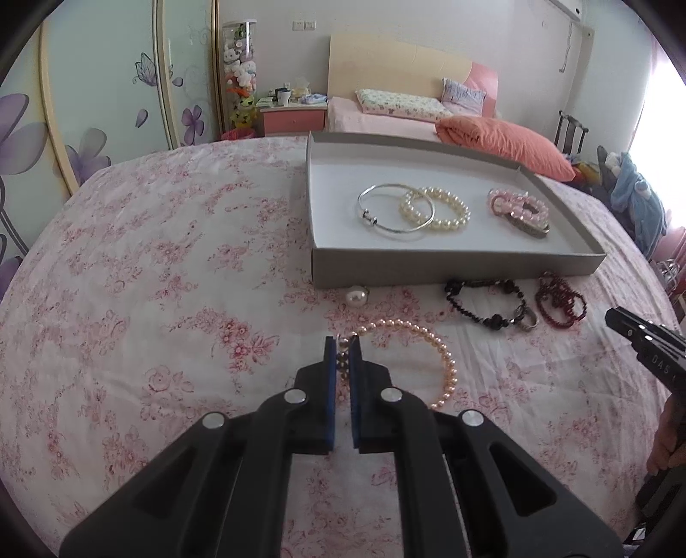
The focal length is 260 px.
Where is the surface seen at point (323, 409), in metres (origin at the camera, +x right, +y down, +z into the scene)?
(-0.006, 0.040, 0.074)

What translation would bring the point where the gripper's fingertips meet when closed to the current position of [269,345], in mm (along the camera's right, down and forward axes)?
(-41, 2, 12)

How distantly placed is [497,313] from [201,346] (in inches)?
7.58

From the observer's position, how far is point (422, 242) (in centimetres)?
20.9

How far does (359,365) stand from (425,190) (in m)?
0.213

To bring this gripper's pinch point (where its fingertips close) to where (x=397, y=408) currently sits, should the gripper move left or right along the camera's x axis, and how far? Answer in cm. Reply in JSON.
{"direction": "right", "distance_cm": 1.7}

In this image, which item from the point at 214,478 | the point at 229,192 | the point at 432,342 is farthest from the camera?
the point at 229,192

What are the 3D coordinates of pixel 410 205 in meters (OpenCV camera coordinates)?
(0.063, -0.068, 0.228)

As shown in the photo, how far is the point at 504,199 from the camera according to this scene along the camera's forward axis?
0.244m

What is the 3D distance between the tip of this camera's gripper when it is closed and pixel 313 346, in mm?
21

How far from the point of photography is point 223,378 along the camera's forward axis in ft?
0.414

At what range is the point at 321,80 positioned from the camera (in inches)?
64.47

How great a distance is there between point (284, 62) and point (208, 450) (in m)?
2.290

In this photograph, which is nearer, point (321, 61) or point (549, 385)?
point (549, 385)

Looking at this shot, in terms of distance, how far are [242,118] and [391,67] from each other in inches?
48.53

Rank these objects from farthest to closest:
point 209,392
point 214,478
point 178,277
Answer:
point 178,277 > point 209,392 > point 214,478

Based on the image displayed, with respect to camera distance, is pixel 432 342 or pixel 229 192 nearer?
pixel 432 342

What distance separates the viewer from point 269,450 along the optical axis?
2.12 inches

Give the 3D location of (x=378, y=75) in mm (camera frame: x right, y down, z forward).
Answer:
(285, -1596, 1590)

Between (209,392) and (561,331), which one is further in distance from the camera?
(561,331)

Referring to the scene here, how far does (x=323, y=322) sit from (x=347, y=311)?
17mm

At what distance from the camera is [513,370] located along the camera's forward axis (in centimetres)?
13.8

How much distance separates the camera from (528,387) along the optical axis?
0.130m

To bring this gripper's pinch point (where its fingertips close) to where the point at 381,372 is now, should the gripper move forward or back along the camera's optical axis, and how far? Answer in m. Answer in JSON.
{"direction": "back", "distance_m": 0.037}

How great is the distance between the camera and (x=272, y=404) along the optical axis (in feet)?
0.234

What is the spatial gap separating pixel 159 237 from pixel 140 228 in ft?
0.119

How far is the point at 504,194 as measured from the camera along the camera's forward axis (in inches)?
10.67
